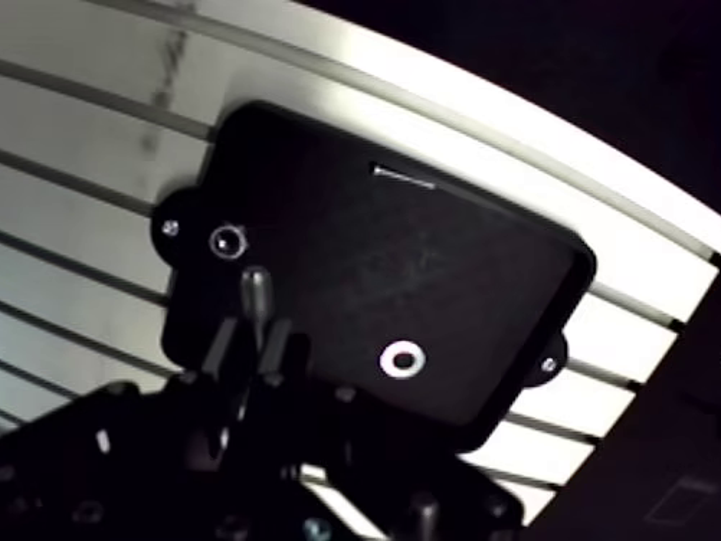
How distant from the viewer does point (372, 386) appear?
1.035 ft

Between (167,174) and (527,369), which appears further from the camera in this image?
(527,369)

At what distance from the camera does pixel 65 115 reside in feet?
0.817

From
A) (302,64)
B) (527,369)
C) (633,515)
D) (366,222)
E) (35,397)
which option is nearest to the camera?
(302,64)

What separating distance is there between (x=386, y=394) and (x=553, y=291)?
0.113m

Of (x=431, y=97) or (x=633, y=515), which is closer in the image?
(x=431, y=97)

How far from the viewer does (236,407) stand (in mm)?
146

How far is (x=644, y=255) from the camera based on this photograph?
0.286 meters

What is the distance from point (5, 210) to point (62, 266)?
0.049m

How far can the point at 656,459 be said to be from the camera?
5.505 ft

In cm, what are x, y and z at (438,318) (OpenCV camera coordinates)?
(4.2, 2.6, 29.7)

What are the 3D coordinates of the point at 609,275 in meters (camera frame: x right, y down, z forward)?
(0.141, 0.002, 0.291)

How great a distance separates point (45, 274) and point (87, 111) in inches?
4.07

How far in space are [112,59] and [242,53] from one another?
6.6 centimetres

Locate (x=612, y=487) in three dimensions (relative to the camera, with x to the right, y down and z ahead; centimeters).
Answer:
(91.0, 77.4, 172.8)

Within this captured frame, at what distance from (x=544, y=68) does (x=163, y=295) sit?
3.394ft

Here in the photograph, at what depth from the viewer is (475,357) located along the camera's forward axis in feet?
1.011

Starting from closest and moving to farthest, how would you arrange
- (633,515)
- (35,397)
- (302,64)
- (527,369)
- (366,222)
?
1. (302,64)
2. (366,222)
3. (527,369)
4. (35,397)
5. (633,515)

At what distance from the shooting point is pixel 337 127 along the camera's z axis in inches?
10.09

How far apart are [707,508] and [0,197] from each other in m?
2.514

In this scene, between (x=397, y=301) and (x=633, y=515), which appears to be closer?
(x=397, y=301)

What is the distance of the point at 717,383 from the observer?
5.045 feet

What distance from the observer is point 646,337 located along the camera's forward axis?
31.0cm
